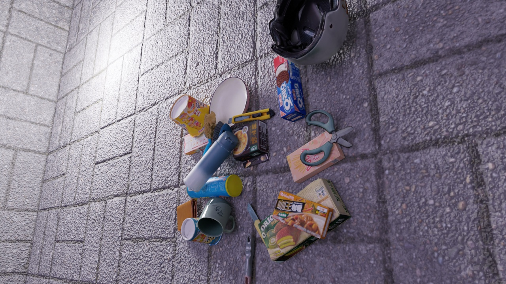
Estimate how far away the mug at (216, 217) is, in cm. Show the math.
Edge pixels: (216, 197), (216, 236)
True size across the view ≈ 12.4 cm
Size in pixels = 236 - 197 = 39 px
Focal length ≈ 360 px
Depth = focal length * true size / size in pixels = 360 * 12.4 / 39 = 114.5 cm
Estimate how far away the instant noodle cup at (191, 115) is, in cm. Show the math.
Edge pixels: (170, 109), (203, 127)
True size across the view ≈ 14.0 cm
Size in pixels = sqrt((203 - 170)^2 + (127 - 109)^2) = 38 px
Depth = focal length * true size / size in pixels = 360 * 14.0 / 38 = 132.6 cm
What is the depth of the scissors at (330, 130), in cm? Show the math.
Edge pixels: (316, 109), (316, 166)
True size across the view ≈ 14.8 cm
Size in pixels = 166 - 109 = 57 px
Depth = focal length * true size / size in pixels = 360 * 14.8 / 57 = 93.5 cm
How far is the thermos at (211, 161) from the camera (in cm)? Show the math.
Edge pixels: (234, 134), (188, 188)
True size across the view ≈ 22.8 cm
Size in pixels = sqrt((234 - 188)^2 + (188 - 134)^2) = 71 px
Depth = focal length * true size / size in pixels = 360 * 22.8 / 71 = 115.6 cm
